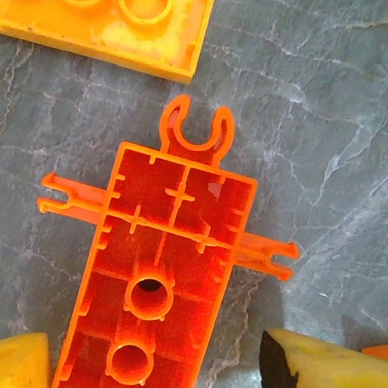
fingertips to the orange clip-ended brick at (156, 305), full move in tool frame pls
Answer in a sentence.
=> Move the gripper 0.001 m right, 0.009 m up and 0.006 m forward.
